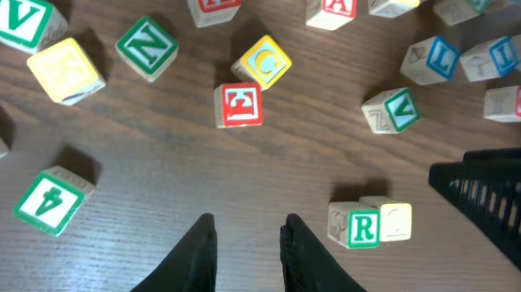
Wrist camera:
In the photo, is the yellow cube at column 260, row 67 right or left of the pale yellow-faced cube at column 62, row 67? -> Right.
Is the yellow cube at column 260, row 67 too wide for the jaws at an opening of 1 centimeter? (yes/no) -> Yes.
